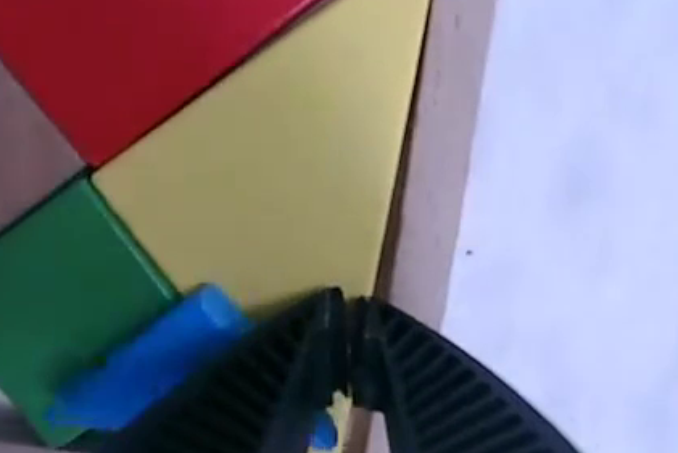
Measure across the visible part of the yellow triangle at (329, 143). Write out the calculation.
Physical size ≈ 3.2 cm
Opposite edges: (262, 52), (385, 220)
Apparent size = √((385 − 262)² + (220 − 52)²) = 208 px
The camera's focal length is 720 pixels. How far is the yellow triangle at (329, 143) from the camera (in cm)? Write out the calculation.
Distance = focal length × physical size ÷ apparent size = 720 × 3.2 ÷ 208 = 11.1 cm
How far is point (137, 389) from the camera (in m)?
0.116
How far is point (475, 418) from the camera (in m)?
0.096
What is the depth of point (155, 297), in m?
0.117
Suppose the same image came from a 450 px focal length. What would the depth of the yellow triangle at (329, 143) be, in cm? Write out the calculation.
Distance = focal length × physical size ÷ apparent size = 450 × 3.2 ÷ 208 = 6.9 cm
